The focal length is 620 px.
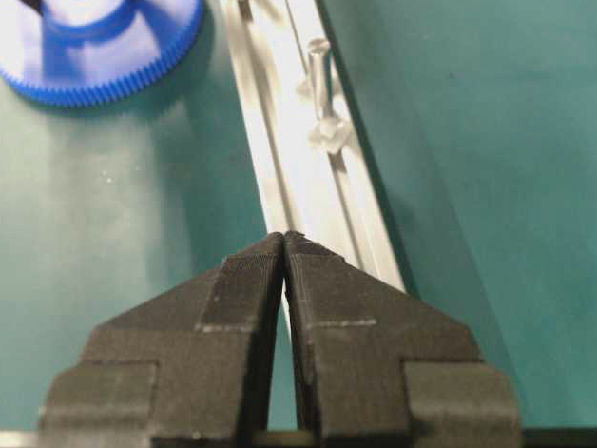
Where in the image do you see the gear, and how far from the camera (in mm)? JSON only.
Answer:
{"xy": [99, 44], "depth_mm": 407}

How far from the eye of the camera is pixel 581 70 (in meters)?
0.38

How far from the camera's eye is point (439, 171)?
355 mm

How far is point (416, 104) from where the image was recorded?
37.9cm

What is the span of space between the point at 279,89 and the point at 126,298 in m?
0.15

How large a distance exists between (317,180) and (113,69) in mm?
157

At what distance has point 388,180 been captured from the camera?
355 mm

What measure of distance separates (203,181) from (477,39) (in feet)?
0.65

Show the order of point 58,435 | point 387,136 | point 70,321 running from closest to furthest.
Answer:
point 58,435 < point 70,321 < point 387,136

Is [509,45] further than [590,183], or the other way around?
[509,45]

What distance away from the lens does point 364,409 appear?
0.237 feet

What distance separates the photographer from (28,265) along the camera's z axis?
13.82 inches

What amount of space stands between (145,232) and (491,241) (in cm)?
19.2

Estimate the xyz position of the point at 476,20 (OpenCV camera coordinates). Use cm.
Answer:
(11.7, -13.3, 40.8)

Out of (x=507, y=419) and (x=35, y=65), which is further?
(x=35, y=65)

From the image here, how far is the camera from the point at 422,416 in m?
0.07

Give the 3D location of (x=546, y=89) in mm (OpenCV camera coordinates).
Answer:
(150, -81, 375)

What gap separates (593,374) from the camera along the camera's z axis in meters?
0.29
